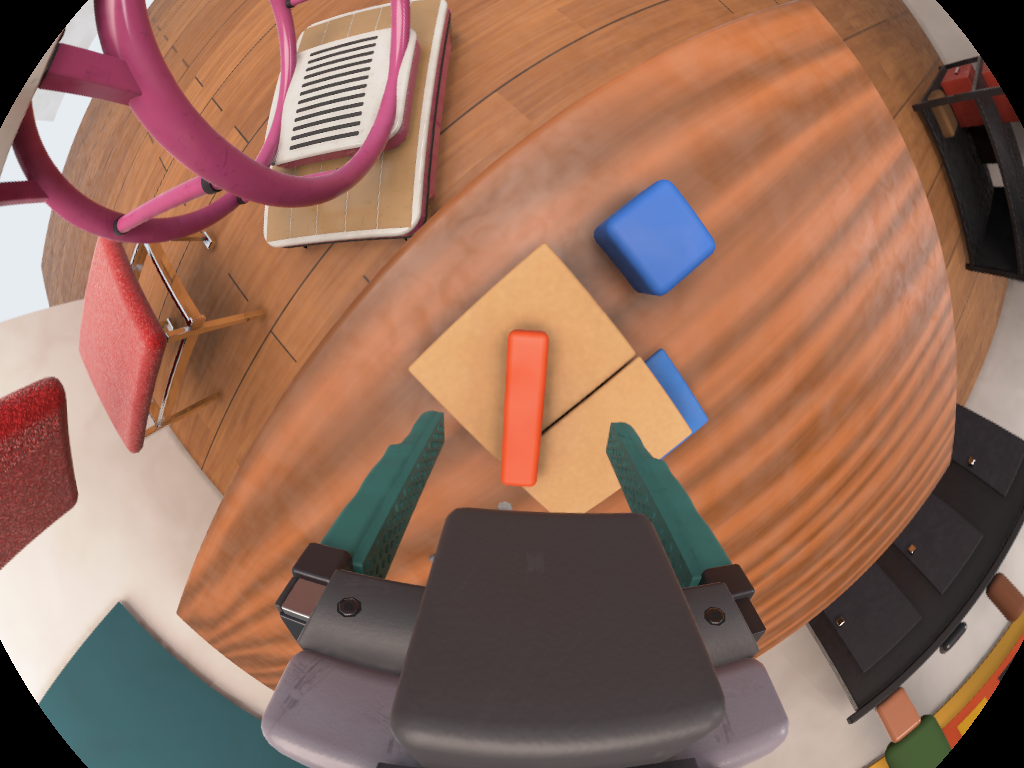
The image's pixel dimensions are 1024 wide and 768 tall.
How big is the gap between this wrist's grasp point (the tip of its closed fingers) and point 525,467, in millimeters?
74

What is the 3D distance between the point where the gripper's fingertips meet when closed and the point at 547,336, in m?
0.071

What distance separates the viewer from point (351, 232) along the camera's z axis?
29.46 inches

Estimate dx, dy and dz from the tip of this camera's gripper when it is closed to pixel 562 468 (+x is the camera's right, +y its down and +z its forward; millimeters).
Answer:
(31, 40, 86)

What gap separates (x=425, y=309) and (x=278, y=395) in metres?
1.179

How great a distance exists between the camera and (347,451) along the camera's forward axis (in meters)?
0.292

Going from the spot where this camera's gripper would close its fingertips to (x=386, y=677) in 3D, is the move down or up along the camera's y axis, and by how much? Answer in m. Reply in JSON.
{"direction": "down", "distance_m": 0.020}

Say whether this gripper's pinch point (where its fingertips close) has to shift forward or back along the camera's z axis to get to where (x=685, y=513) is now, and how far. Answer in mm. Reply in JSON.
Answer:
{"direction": "back", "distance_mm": 73}

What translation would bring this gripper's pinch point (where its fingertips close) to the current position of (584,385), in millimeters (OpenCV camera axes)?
(43, -23, 70)

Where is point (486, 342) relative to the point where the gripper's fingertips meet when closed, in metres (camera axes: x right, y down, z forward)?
(-0.024, -0.052, 0.063)

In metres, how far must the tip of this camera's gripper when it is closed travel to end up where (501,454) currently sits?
0.094

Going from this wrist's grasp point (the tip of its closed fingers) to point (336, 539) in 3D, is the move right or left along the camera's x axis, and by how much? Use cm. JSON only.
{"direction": "left", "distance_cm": 5.3}

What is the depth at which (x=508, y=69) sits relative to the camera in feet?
2.459

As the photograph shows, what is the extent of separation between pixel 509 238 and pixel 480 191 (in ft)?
0.139

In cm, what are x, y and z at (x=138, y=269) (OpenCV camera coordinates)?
(-129.5, -39.7, 63.5)

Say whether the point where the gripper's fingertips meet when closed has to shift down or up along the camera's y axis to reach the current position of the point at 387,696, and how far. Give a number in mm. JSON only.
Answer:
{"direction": "down", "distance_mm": 20}

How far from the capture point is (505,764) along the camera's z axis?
1.7cm

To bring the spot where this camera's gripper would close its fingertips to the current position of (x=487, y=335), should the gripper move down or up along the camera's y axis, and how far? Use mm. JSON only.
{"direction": "up", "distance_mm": 56}

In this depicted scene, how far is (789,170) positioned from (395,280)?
36.4 centimetres

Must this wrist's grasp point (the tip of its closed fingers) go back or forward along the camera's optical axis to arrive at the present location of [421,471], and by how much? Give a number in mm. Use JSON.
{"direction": "back", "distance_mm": 41}
